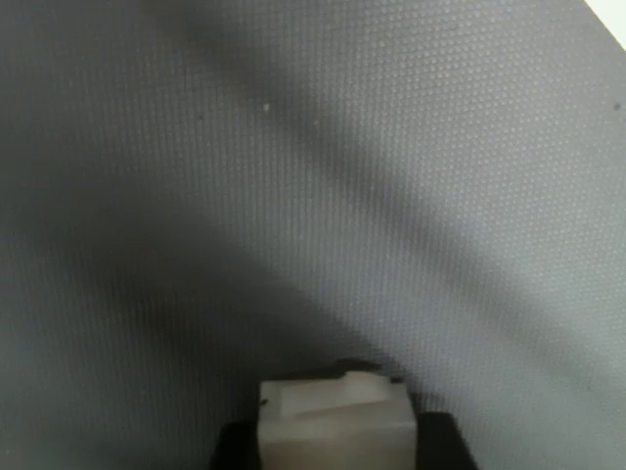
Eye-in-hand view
distance camera to the spot at column 326, row 239: 4 inches
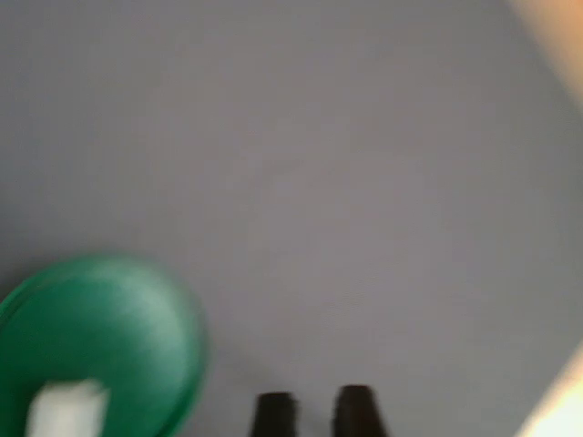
distance camera to the terminal located at column 64, row 409: 8 inches
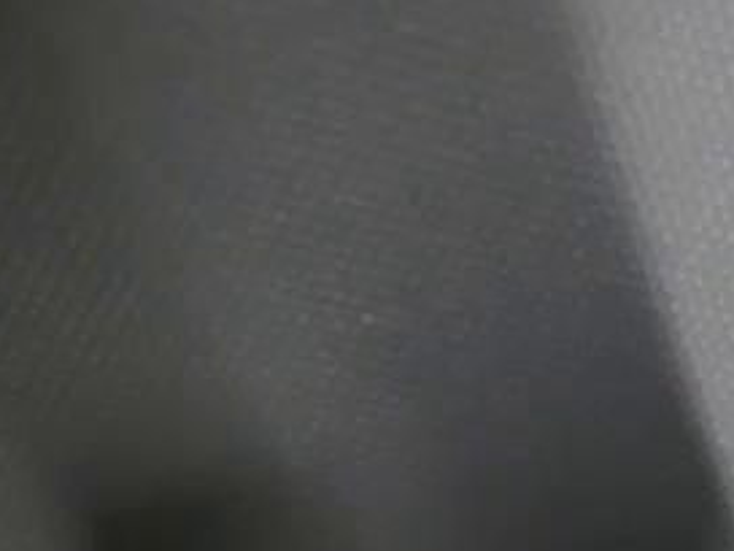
distance camera to the spot at column 128, row 376: 4 inches
